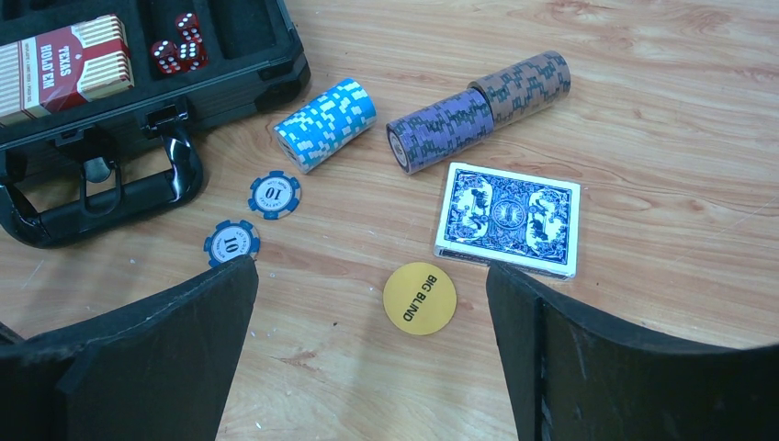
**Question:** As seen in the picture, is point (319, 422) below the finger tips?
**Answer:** yes

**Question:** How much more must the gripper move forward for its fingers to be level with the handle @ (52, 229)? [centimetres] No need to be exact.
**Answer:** about 8 centimeters

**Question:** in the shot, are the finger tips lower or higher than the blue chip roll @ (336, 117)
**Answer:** lower

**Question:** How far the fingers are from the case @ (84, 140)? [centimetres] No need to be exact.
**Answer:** about 24 centimeters

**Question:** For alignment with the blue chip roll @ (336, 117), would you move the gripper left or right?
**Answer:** left

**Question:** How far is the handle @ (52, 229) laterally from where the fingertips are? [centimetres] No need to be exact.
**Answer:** left: 23 centimeters

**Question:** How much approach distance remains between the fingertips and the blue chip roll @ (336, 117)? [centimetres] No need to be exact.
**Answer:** about 15 centimeters

